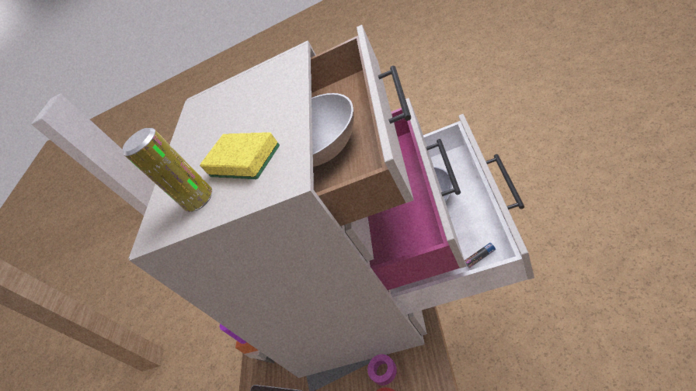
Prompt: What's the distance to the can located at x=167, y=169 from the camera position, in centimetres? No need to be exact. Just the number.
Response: 59

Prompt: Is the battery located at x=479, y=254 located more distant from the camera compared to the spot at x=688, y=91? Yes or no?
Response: no

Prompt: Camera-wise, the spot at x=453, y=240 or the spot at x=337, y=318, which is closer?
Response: spot at x=453, y=240

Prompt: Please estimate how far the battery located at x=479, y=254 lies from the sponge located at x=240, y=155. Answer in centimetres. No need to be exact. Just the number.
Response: 50

